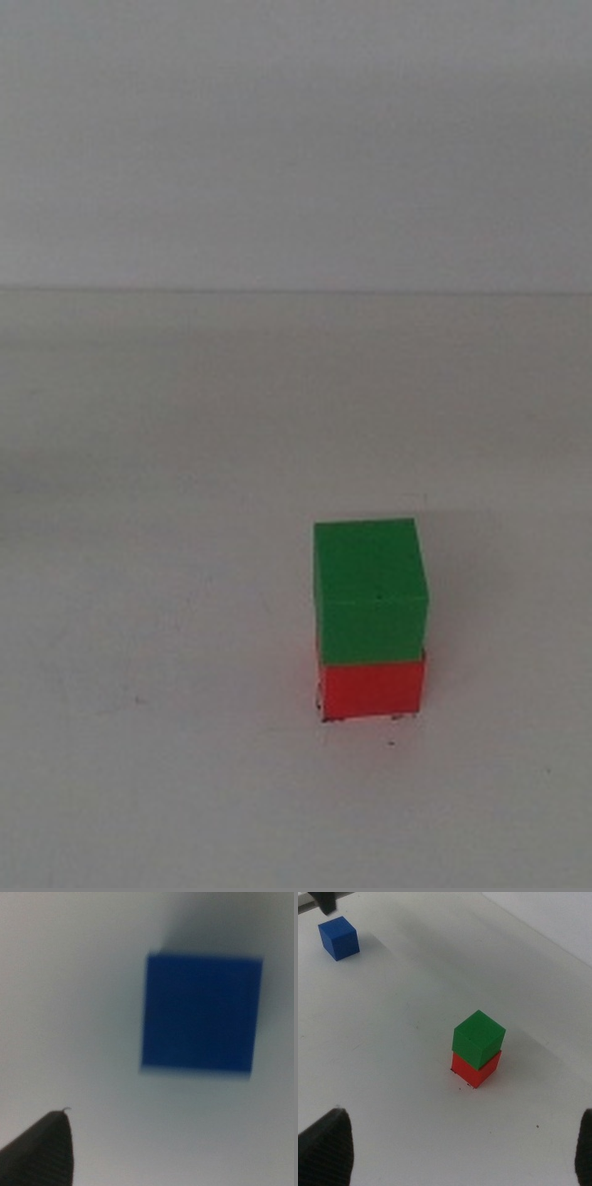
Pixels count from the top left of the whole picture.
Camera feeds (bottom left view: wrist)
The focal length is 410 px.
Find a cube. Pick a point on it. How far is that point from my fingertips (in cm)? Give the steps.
Where the fingertips would meet: pixel (195, 1140), depth ≈ 11.9 cm
Cube: pixel (201, 1015), depth ≈ 17.1 cm
Forward = object depth - fingertip depth = 17.1 - 11.9 = 5.2 cm
Right of the fingertips ≈ 0.4 cm
Down from the fingertips ≈ -3.9 cm
Distance = √(forward² + right² + down²) = √(5.2² + 0.4² + (-3.9)²) = 6.5 cm
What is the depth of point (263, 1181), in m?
0.24
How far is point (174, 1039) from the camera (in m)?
0.17
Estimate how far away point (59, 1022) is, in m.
0.23
